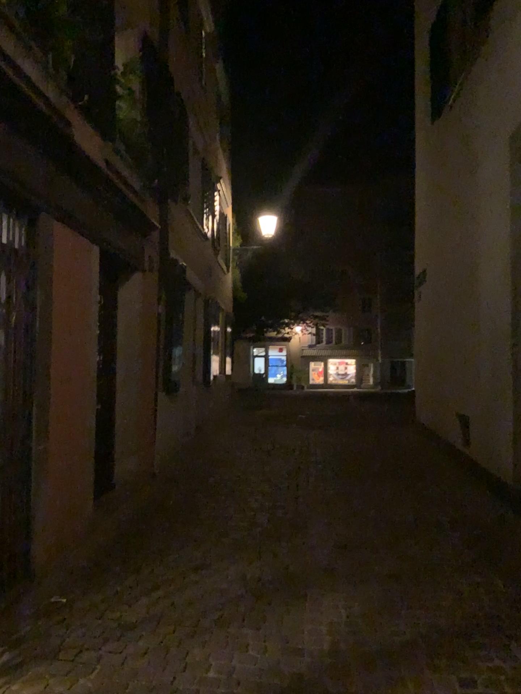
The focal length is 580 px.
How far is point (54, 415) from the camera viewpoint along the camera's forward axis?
140 inches

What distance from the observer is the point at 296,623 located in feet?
9.48

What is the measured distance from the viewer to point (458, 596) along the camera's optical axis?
315 centimetres

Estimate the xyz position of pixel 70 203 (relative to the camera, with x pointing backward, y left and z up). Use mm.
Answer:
(-3717, 1211, 874)

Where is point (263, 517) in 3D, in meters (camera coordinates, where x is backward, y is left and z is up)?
(-4.57, -0.03, -1.41)

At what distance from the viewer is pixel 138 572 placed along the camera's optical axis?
346 cm

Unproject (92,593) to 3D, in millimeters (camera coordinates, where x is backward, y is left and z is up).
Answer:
(-3139, 905, -1378)

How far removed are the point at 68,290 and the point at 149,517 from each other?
6.26ft

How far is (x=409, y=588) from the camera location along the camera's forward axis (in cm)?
326

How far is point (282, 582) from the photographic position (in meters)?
3.36

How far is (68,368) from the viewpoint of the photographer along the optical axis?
369cm

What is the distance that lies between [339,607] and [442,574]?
0.77 m

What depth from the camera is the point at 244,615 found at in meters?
2.96

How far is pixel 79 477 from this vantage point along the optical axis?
388 centimetres

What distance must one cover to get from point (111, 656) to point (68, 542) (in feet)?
4.18
